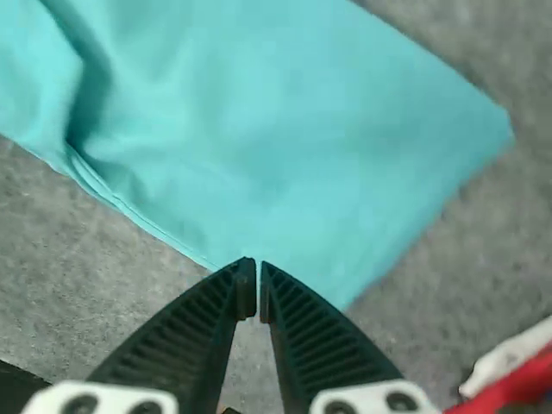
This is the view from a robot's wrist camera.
Which of the two, pixel x=226, y=379 or pixel x=112, y=173, is further from the camera?
Pixel x=226, y=379 is the farther one.
Any idea how far pixel x=400, y=92 is from pixel x=164, y=291? No need to be exact.
~17 centimetres
What's the distance from my viewpoint to pixel x=448, y=158? No need to be exact.
Maybe 20 centimetres.
